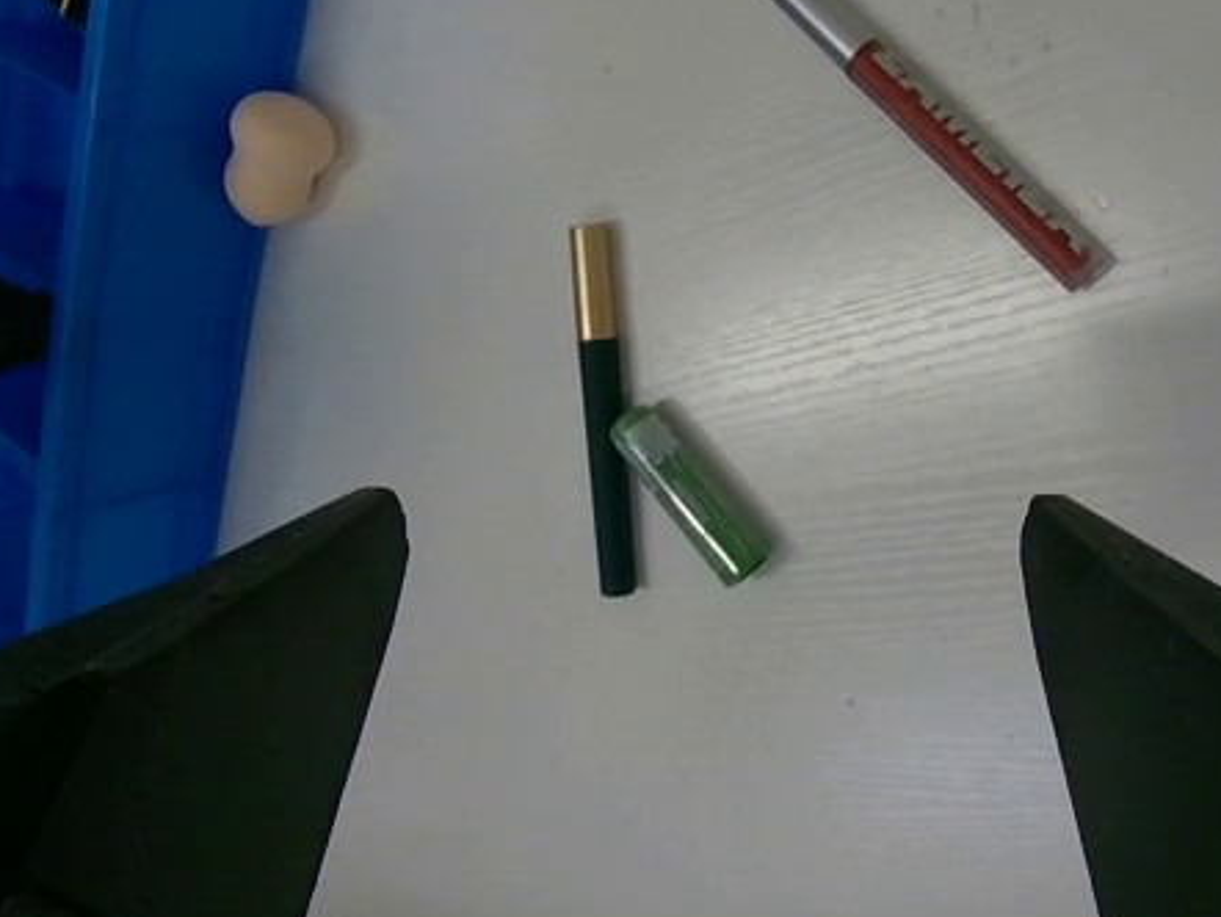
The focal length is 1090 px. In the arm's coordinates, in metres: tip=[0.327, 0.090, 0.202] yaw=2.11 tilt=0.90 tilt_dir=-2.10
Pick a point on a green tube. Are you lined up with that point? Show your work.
Green tube: at (680, 479)
Going straight down, the gripper lands at: (1075, 382)
Offset right in the image: about -0.124 m
Offset up in the image: about -0.039 m
Image right, in the arm's axes = (cos(yaw), sin(yaw)) = (cos(2.11), sin(2.11)) = (-0.513, 0.858)
Image up, in the arm's axes = (-sin(yaw), cos(yaw)) = (-0.858, -0.513)
Move = offset right * image right + offset up * image up = -0.124 * (-0.513, 0.858) + (-0.039) * (-0.858, -0.513) = (0.097, -0.086) m
New position = tip + move = (0.327, 0.090) + (0.097, -0.086) = (0.424, 0.004) m
Distance to move = sqrt(0.097^2 + (-0.086)^2) = 0.130 m
Lined up (within 0.02 m)? 0.130 >= 0.02, so no
